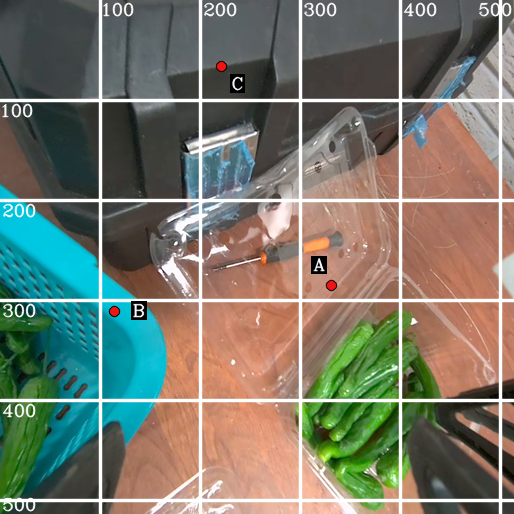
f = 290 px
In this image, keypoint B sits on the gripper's left.
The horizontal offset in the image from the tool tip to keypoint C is 2.1 centimeters to the left.
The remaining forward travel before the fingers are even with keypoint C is 8.2 centimeters.
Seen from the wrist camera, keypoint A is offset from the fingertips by 6.1 centimeters to the right.
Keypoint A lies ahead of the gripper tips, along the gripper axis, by 19.1 centimeters.
